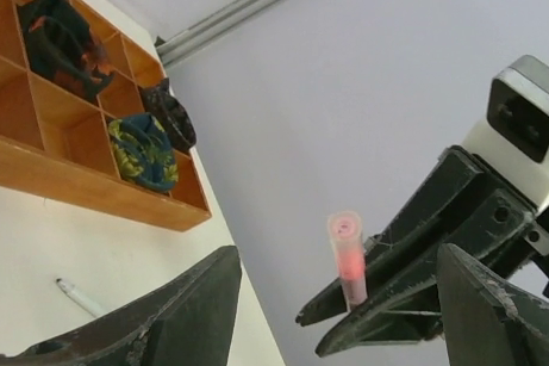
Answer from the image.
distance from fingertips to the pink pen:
1.8 centimetres.
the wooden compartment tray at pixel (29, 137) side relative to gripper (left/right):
Left.
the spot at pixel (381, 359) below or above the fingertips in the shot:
Below.
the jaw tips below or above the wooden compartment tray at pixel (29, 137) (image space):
Below.
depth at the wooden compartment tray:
36.9 centimetres.
